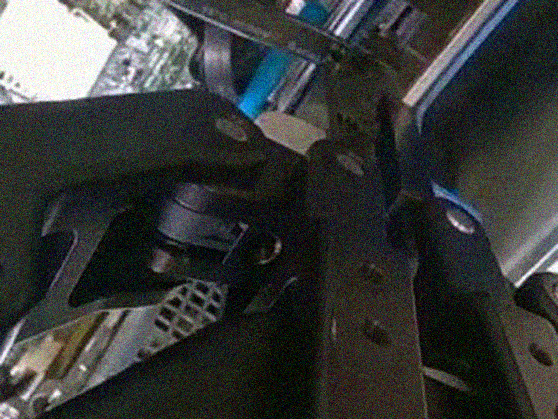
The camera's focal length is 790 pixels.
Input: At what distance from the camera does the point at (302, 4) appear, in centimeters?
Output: 24.1 cm.
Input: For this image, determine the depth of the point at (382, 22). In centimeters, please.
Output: 16.9 cm.
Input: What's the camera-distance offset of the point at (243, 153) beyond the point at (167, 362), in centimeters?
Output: 2.7 cm.
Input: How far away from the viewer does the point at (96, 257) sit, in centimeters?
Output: 10.4 cm.
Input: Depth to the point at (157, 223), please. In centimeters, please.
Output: 10.7 cm.
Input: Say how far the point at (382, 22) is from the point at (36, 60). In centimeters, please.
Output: 20.0 cm.
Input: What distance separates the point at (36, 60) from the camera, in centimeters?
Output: 32.6 cm.
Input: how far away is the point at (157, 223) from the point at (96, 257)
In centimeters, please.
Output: 0.9 cm.
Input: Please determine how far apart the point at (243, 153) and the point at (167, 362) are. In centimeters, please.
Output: 3.6 cm.
